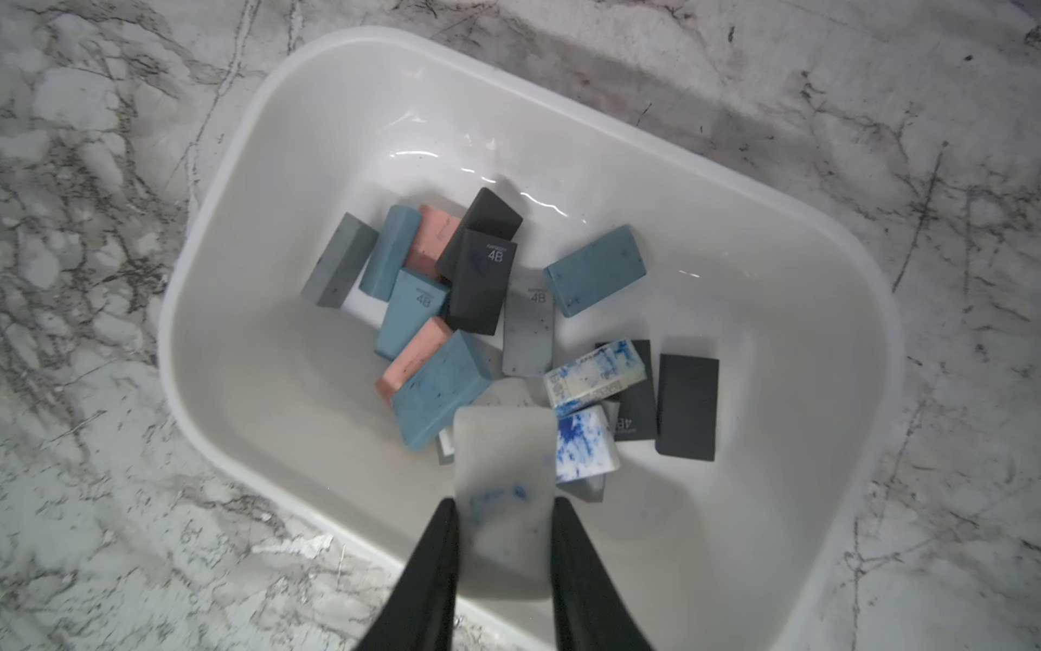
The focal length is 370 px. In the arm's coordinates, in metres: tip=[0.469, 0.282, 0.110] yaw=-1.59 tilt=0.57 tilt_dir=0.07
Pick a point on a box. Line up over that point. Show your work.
Box: at (270, 404)
Spot straight below the gripper: (509, 523)
Error right in the picture: about -0.108 m
Error up in the picture: about 0.020 m
Picture right, in the arm's axes = (cos(yaw), sin(yaw)) = (cos(-1.59), sin(-1.59)) = (-0.019, -1.000)
Picture up, in the arm's axes = (-sin(yaw), cos(yaw)) = (1.000, -0.019)
Move = error right * picture right + error up * picture up = -0.108 * (-0.019, -1.000) + 0.020 * (1.000, -0.019) = (0.022, 0.108) m
New position = tip + move = (0.469, 0.282) + (0.022, 0.108) = (0.491, 0.390) m
Length of the move = sqrt(0.022^2 + 0.108^2) = 0.110 m
Lined up before the move (within 0.02 m)? 0.110 >= 0.02, so no
